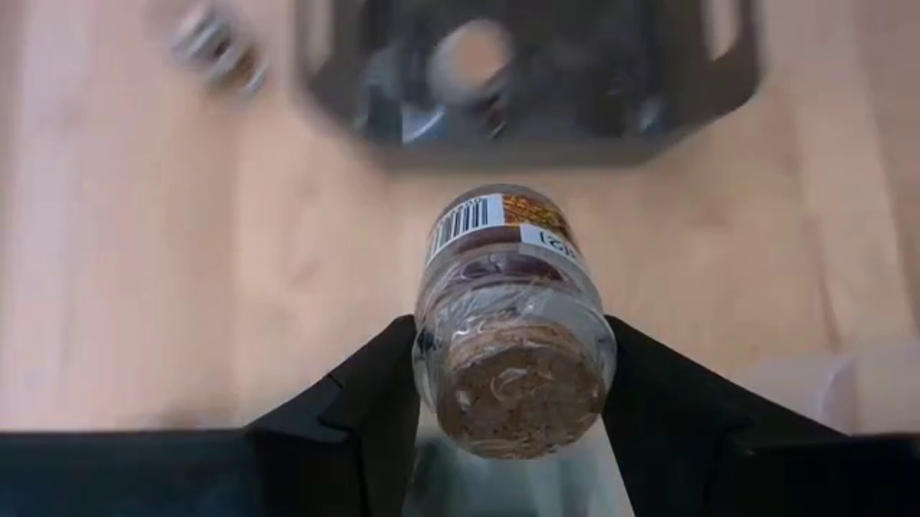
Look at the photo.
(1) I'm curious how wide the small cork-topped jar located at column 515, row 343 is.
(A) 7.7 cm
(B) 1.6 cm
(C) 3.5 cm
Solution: (C)
